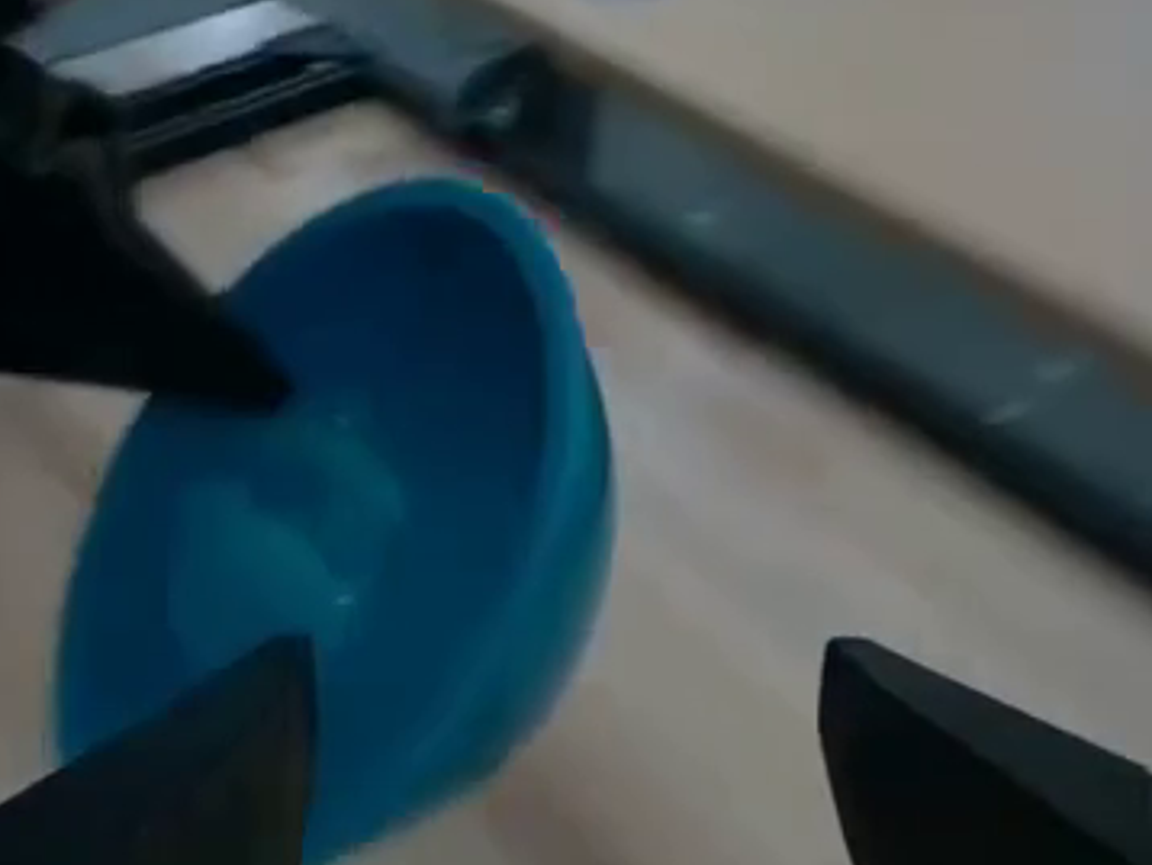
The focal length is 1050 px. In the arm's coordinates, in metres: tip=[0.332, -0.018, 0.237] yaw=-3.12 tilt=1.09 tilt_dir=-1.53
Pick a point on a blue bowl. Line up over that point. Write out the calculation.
Blue bowl: pixel (345, 538)
Spot straight below the gripper: below the picture
Gap right in the picture ≈ -0.043 m
Gap up in the picture ≈ 0.104 m
Picture right, in the arm's axes = (cos(yaw), sin(yaw)) = (cos(-3.12), sin(-3.12)) = (-1.000, -0.022)
Picture up, in the arm's axes = (-sin(yaw), cos(yaw)) = (0.022, -1.000)
Move = gap right * picture right + gap up * picture up = -0.043 * (-1.000, -0.022) + 0.104 * (0.022, -1.000) = (0.045, -0.103) m
New position = tip + move = (0.332, -0.018) + (0.045, -0.103) = (0.377, -0.121) m
Distance to move = sqrt(0.045^2 + (-0.103)^2) = 0.112 m
Lined up before the move (within 0.02 m)? 0.112 >= 0.02, so no
